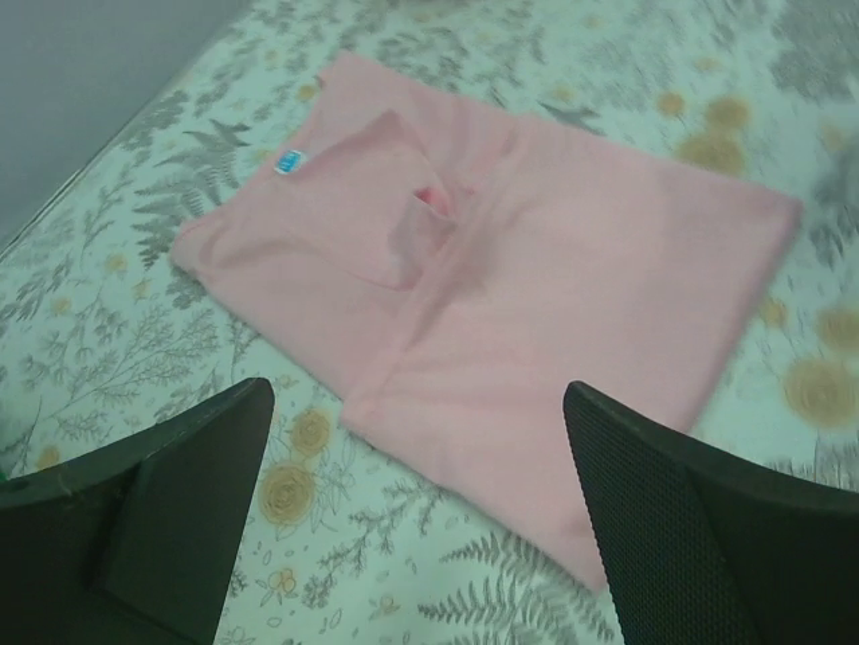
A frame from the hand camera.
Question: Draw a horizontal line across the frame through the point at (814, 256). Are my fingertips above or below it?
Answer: In the frame, the fingertips are below the point at (814, 256).

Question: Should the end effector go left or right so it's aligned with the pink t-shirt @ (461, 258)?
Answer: From what I can see, right.

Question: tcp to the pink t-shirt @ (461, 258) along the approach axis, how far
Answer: Still 0.197 m.

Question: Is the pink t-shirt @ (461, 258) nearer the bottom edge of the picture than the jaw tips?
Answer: No.

